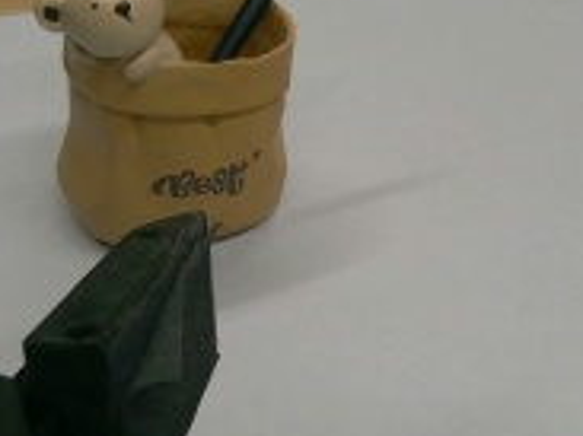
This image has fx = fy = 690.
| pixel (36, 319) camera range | 23.0cm. |
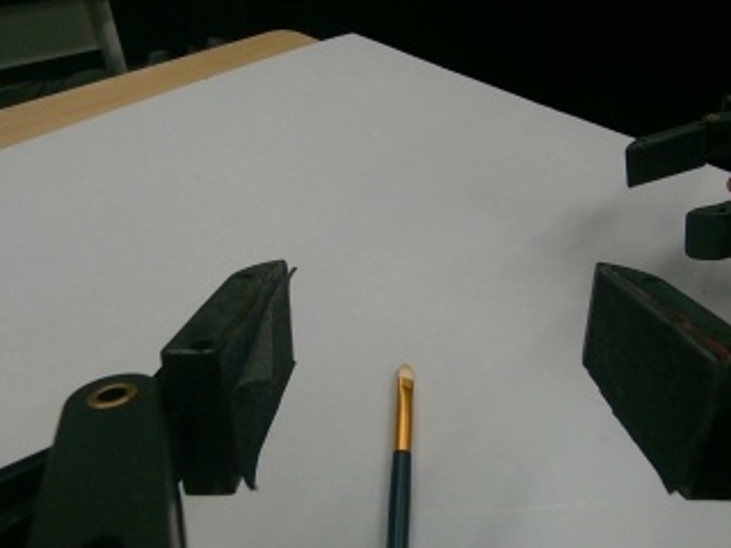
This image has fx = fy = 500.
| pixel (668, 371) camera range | 7.4cm. |
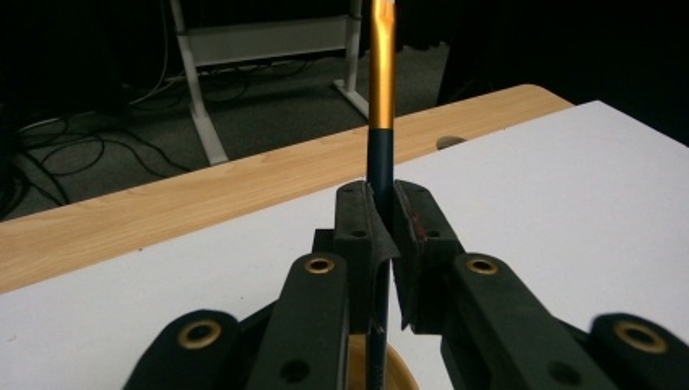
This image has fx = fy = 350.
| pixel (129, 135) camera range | 149.2cm. |
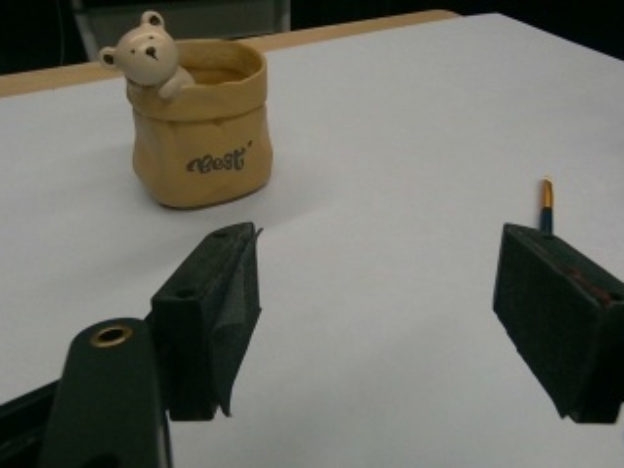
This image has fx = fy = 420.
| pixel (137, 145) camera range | 24.9cm. |
